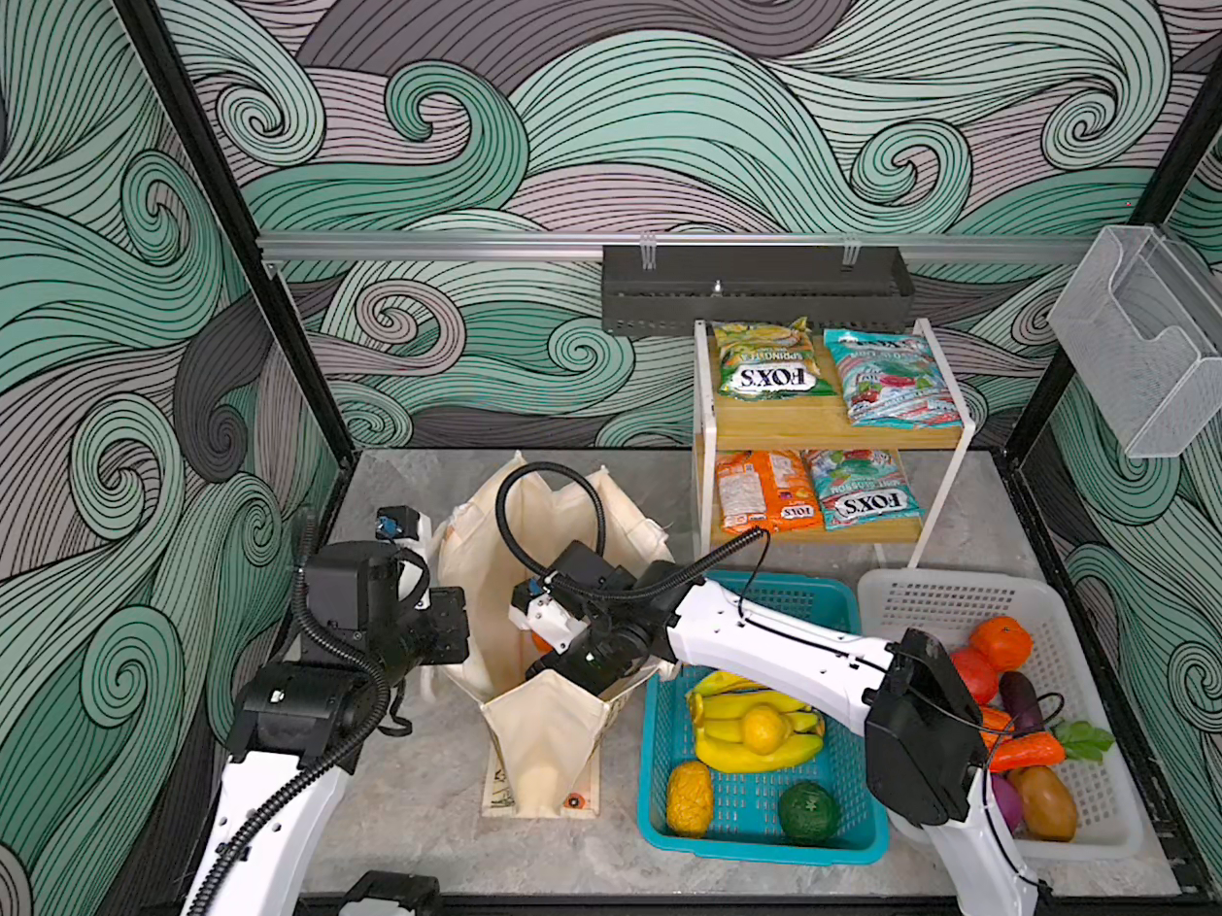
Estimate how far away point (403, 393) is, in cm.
119.0
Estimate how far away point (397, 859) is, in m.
0.815
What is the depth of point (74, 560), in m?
0.696
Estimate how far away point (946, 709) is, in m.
0.551
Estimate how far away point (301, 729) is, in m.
0.460
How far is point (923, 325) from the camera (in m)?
0.887
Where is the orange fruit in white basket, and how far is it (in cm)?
(1001, 640), 92.9 cm
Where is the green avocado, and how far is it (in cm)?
(808, 813), 79.2 cm
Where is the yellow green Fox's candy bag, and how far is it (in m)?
(752, 360), 0.817 m
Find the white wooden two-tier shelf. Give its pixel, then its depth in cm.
(854, 433), 78.5 cm
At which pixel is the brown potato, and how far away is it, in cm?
(1048, 806), 79.8 cm
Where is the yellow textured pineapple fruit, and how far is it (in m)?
(690, 793), 0.812 m
